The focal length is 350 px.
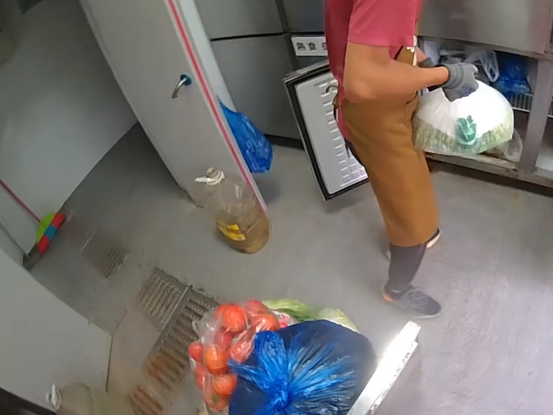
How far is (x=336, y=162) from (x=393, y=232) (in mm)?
670

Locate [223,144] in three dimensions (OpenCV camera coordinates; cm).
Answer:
(-26.5, -29.7, 167.4)

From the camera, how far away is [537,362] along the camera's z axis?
1.08m

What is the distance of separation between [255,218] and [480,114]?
4.047ft

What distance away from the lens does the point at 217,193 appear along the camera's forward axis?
1712 mm

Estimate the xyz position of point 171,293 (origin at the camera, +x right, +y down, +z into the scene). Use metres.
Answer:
(-0.657, 0.499, 2.046)

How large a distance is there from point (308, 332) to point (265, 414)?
22.0cm

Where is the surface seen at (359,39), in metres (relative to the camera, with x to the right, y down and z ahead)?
(0.145, -0.333, 0.627)

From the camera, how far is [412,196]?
0.96m

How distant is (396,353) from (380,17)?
67.8cm

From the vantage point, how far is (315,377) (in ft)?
2.30

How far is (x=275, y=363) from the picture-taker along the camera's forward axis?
0.72 metres

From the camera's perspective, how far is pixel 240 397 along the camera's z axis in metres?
0.73

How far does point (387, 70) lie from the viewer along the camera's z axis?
637mm

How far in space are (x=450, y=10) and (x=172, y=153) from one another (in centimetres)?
172.5

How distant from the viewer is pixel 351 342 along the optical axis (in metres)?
0.75

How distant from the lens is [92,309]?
235.7 cm

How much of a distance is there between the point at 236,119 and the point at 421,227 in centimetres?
112.8
